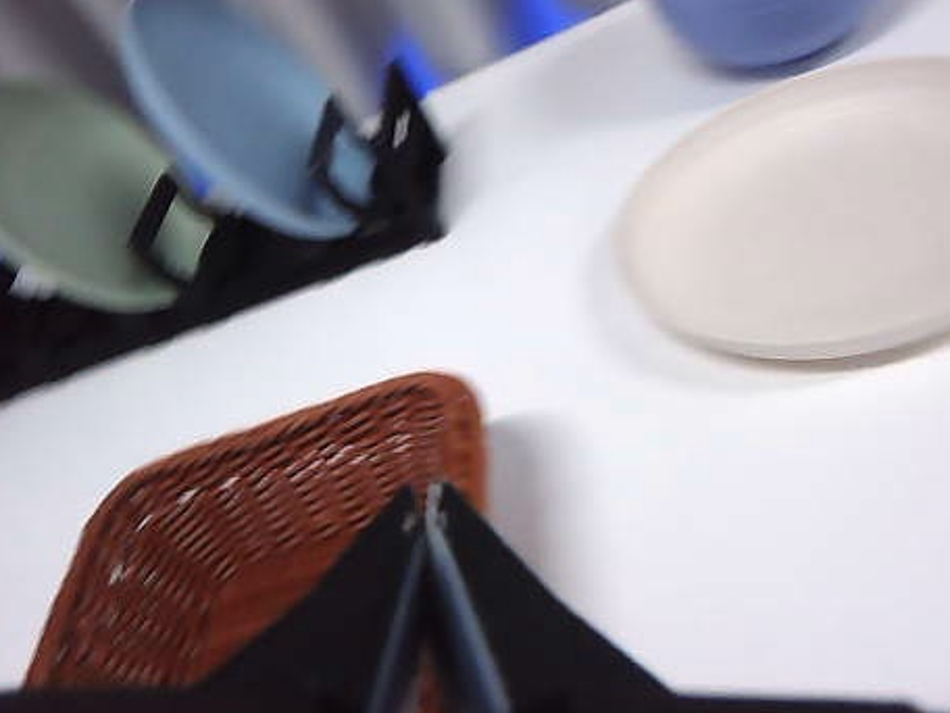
<question>Would the gripper still be short of the basket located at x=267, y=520 after advancing 200 mm in the direction it points? Return a boolean.</question>
<answer>True</answer>
<question>Does the TCP fall short of the white plate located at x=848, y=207 after 200 mm along its heading? Return a boolean.</question>
<answer>True</answer>
<question>how far left or right do the fingers have to go to be in line with the basket</question>
<answer>Left: 74 mm</answer>
<question>Give me the side offset to the white plate, measured from the fingertips.</question>
<answer>Right: 197 mm</answer>
